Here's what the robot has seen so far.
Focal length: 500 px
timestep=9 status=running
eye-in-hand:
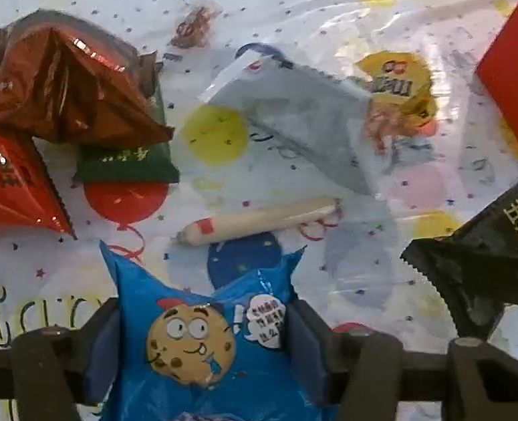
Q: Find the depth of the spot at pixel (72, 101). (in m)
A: Looks like 0.203 m.
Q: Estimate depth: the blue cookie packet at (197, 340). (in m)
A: It's 0.131 m away.
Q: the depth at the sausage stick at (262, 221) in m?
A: About 0.237 m from the camera.
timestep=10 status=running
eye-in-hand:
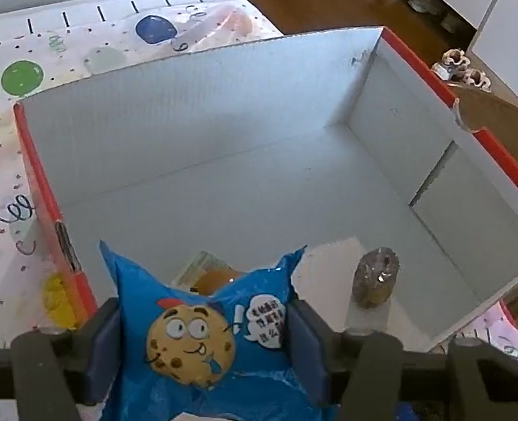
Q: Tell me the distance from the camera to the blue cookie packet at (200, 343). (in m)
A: Its depth is about 0.132 m.
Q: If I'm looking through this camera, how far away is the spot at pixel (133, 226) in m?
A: 0.329 m or so.
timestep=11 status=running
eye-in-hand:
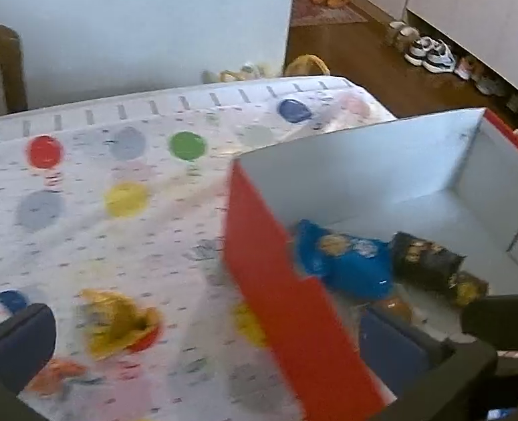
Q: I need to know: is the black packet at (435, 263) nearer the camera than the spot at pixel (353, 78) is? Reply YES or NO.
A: YES
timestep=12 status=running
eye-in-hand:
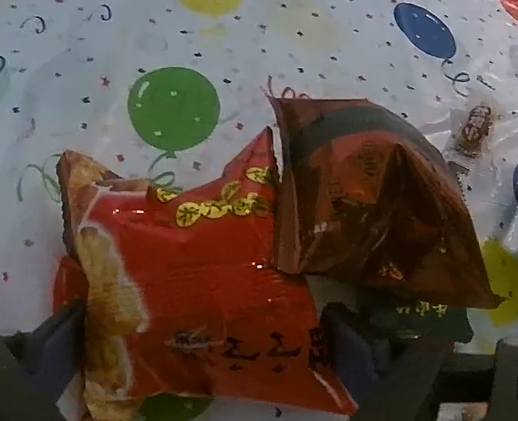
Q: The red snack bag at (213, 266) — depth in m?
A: Close to 0.127 m.
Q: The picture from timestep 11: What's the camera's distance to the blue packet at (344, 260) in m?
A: Roughly 0.381 m.
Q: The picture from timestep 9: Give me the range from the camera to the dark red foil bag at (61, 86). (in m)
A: Roughly 0.199 m.
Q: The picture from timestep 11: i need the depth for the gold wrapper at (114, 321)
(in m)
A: I'd say 0.329 m.
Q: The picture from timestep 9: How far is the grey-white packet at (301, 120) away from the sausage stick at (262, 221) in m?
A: Estimated: 0.058 m.
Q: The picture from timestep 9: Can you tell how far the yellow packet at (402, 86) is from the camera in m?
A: Roughly 0.287 m.
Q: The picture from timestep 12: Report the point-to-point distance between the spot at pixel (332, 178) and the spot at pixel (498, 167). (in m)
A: Roughly 0.150 m.
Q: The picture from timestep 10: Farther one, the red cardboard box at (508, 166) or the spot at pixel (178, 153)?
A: The spot at pixel (178, 153) is further.
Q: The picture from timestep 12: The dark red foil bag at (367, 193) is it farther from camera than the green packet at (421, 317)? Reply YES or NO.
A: NO
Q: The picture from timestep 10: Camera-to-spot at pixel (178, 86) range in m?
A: Approximately 0.298 m.
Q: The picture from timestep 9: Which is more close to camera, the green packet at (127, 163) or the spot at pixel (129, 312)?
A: Looks like the spot at pixel (129, 312).
